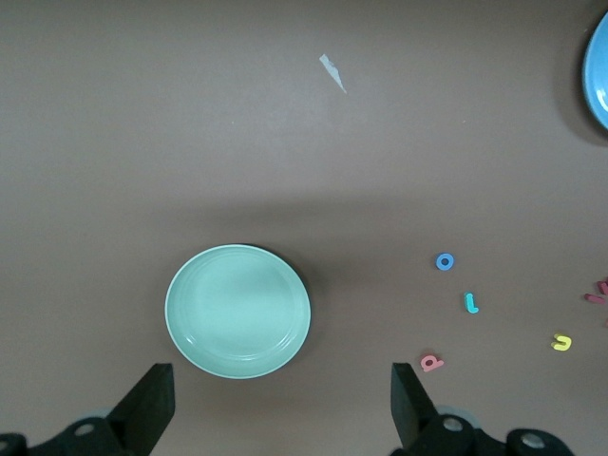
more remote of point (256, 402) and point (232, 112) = Point (256, 402).
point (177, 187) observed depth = 19 inches.
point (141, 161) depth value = 19 inches.
